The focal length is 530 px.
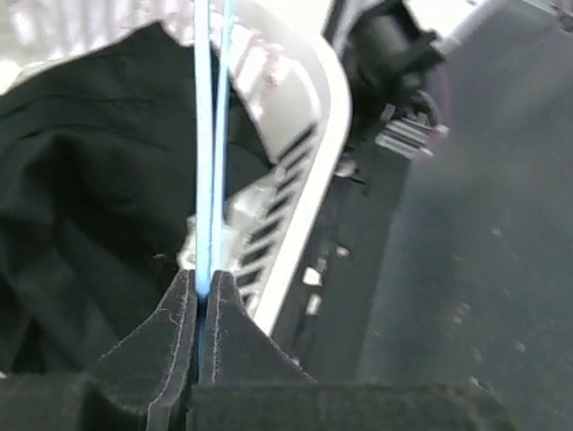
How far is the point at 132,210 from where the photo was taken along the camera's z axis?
342 mm

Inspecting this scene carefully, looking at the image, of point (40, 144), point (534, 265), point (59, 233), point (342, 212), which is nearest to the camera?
point (40, 144)

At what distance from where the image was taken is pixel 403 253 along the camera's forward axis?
58.3 centimetres

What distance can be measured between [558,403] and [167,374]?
0.617 meters

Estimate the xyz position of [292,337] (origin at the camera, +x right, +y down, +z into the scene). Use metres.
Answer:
(0.005, 0.117, 0.516)

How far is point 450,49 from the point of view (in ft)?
1.617

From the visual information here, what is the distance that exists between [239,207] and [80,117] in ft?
0.682

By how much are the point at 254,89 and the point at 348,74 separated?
110 mm

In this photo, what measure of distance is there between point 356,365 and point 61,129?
0.371 m

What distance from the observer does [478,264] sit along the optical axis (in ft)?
1.991

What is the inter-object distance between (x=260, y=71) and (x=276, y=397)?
18.77 inches

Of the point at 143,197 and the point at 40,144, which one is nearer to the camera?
the point at 40,144

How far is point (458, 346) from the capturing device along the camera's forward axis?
57.0 centimetres

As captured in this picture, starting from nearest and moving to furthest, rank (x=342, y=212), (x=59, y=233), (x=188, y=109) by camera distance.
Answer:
(x=59, y=233) → (x=188, y=109) → (x=342, y=212)

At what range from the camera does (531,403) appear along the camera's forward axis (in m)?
0.575

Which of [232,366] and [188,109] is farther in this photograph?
[188,109]

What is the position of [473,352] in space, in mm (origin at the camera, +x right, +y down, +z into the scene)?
(192, 142, 573)

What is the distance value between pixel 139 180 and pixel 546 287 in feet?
1.622

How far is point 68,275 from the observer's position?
30.2cm

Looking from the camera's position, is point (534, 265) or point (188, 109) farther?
point (534, 265)

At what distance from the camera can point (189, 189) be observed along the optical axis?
0.373 metres

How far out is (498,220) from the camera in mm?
633

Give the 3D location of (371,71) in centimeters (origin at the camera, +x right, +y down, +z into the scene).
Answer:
(7.8, -13.5, 50.7)
